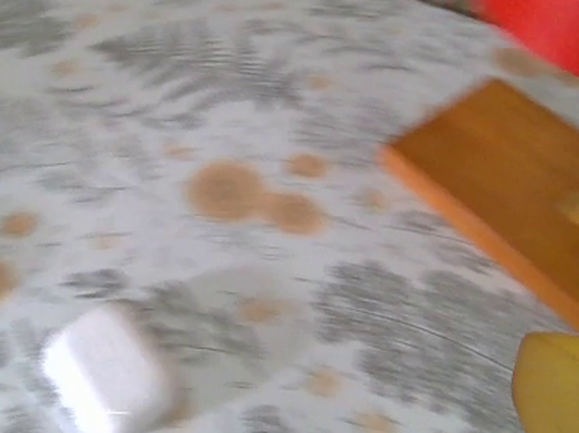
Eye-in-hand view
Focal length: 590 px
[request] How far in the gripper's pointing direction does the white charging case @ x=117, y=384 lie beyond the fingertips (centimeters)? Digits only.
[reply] 11
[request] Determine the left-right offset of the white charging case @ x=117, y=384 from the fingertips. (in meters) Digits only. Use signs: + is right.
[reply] -0.04
